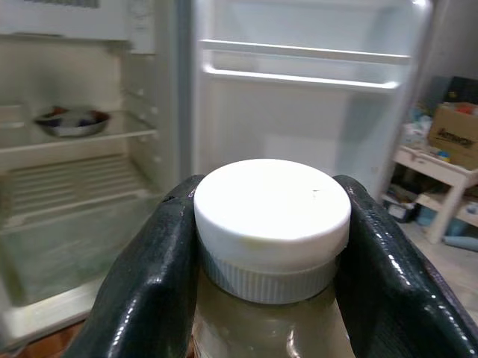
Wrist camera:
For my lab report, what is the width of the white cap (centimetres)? approximately 3.3 centimetres
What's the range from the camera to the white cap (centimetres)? approximately 6.3 centimetres
